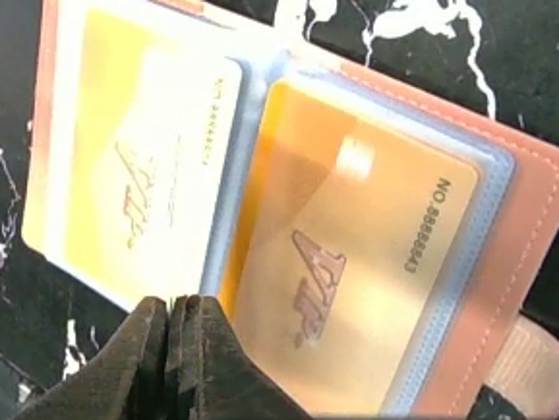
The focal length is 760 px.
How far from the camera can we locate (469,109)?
0.172 m

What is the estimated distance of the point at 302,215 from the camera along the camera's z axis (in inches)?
7.55

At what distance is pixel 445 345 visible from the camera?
184 millimetres

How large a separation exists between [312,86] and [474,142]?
0.040 metres

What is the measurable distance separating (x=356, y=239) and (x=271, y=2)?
62 millimetres

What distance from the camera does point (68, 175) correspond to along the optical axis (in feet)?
0.765

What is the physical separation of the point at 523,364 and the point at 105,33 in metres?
0.136

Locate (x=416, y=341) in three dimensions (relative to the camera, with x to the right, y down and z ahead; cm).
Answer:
(3.3, 3.2, 18.7)

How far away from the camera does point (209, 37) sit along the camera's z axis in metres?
0.195

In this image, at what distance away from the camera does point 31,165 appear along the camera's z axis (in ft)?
0.837

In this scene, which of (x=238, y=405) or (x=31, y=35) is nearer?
(x=238, y=405)

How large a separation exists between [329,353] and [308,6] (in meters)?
0.088

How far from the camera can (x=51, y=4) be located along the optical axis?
0.227m

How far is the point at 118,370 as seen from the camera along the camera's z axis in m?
0.103

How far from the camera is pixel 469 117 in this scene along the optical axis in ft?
0.555

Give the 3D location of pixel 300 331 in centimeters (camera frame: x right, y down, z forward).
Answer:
(0.5, 3.3, 20.4)

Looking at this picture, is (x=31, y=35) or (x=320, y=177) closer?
(x=320, y=177)

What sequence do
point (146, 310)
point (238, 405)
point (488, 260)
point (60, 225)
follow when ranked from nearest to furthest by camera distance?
1. point (238, 405)
2. point (146, 310)
3. point (488, 260)
4. point (60, 225)

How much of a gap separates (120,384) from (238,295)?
11.4 centimetres

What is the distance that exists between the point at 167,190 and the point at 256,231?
30 mm

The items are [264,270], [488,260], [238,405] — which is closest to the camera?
[238,405]

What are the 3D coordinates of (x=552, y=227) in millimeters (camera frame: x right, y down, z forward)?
(57, 4, 164)

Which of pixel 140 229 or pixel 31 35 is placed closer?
pixel 140 229
